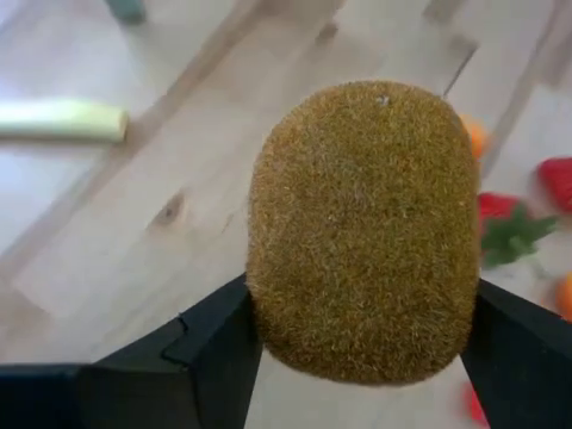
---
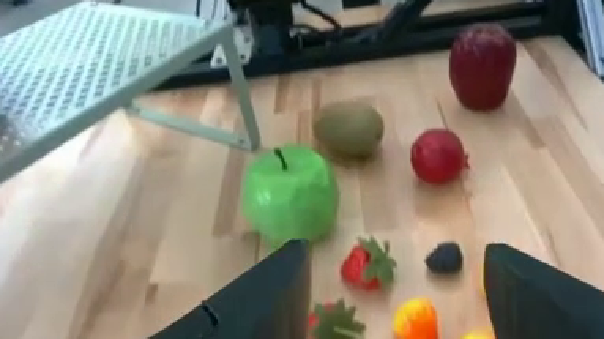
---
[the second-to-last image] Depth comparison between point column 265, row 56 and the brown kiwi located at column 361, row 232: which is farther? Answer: Point column 265, row 56.
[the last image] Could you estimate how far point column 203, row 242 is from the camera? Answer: It's about 17.4 inches away.
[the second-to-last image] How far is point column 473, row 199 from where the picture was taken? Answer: About 3.0 inches from the camera.
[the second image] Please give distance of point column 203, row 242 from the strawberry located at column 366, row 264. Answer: My estimate is 6.0 inches.
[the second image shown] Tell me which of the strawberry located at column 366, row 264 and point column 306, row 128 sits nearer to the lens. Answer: It's the strawberry located at column 366, row 264.
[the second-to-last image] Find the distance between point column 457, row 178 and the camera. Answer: Around 2.9 inches.
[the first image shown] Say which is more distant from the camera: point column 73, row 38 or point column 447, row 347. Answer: Point column 73, row 38, by depth.
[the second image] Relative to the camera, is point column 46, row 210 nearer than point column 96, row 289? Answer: No.
